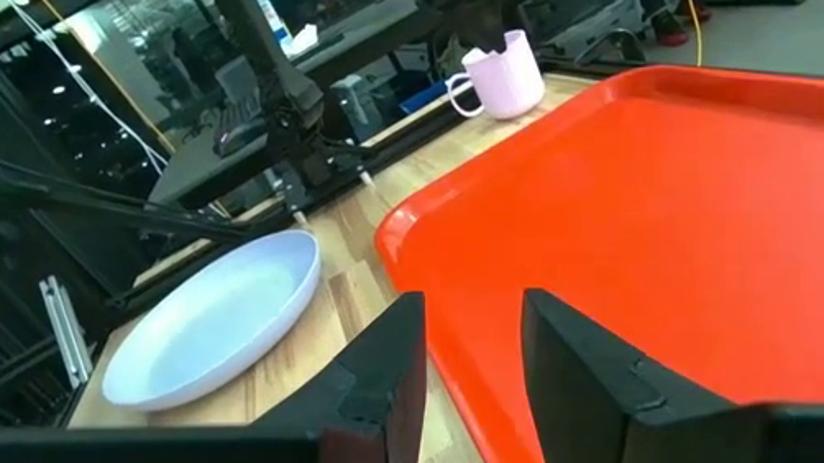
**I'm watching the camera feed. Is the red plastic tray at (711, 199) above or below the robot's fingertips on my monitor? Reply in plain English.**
In the image, the red plastic tray at (711, 199) is above the robot's fingertips.

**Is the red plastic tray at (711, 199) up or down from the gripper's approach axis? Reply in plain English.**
For pointing at the red plastic tray at (711, 199), the required vertical shift in the end effector's frame is down.

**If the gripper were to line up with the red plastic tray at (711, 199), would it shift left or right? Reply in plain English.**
Relative to the gripper, the red plastic tray at (711, 199) is on the right.

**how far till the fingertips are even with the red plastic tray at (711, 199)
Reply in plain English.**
Moving straight along its axis, the tool tip reaches the level of the red plastic tray at (711, 199) after 26.3 cm.

